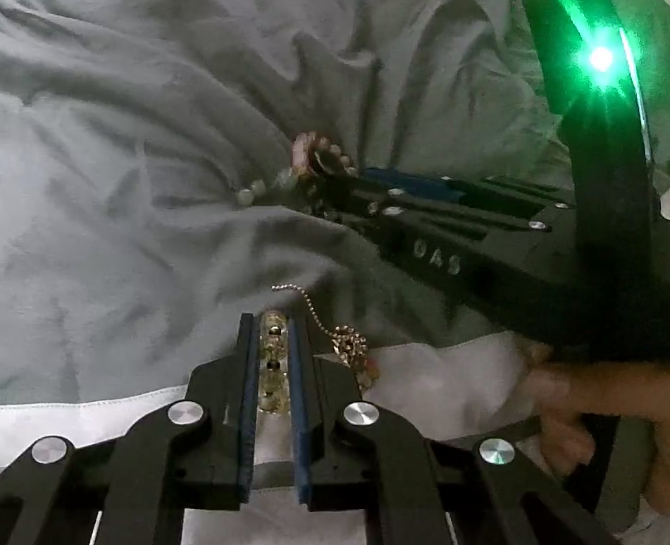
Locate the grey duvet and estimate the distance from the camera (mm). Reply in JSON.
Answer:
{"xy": [110, 126], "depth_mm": 176}

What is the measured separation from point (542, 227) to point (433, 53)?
0.147 meters

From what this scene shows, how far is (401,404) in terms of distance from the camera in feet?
0.561

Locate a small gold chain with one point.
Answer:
(349, 344)

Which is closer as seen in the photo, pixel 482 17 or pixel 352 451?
pixel 352 451

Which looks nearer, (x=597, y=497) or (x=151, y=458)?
(x=151, y=458)

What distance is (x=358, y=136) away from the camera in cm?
22.7

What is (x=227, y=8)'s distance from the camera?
0.217 meters

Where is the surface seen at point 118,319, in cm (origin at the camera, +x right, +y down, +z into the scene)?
(-7.9, 1.9, 14.6)

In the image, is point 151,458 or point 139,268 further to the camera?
point 139,268

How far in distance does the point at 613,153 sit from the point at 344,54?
0.180 meters

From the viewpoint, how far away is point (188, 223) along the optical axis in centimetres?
17.5

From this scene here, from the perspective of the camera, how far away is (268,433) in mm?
145

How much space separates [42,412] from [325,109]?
19.7cm

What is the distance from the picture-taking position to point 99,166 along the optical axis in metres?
0.168

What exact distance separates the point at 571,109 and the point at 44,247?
0.188 metres

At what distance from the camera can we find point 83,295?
0.143 metres

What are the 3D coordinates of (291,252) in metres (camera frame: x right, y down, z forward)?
(-0.019, -0.009, 0.185)

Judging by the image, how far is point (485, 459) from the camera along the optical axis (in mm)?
70
